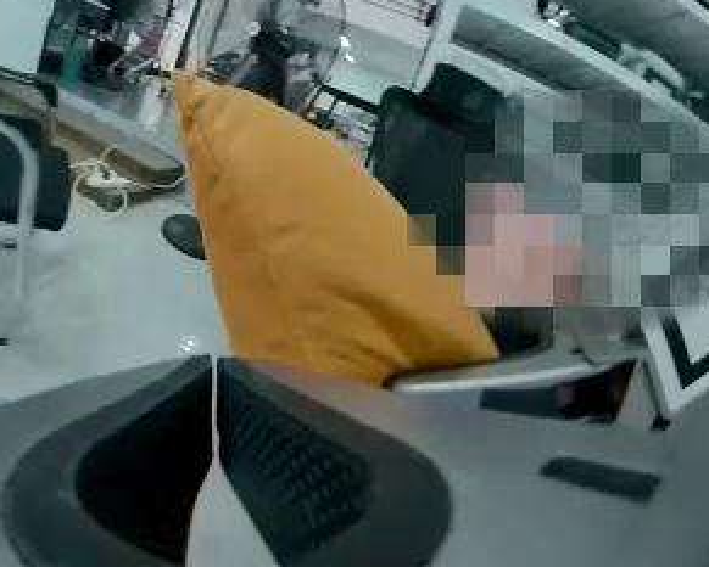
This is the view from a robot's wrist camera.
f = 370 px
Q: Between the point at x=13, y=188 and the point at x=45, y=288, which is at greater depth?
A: The point at x=45, y=288.
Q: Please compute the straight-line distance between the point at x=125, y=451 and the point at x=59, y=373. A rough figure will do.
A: 106 centimetres.
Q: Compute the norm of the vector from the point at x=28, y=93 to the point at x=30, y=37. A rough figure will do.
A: 60 centimetres.
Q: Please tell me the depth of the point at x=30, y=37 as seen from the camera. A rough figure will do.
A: 170 centimetres.
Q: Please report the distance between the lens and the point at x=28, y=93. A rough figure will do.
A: 173 centimetres.
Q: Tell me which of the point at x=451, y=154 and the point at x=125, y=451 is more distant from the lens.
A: The point at x=451, y=154.
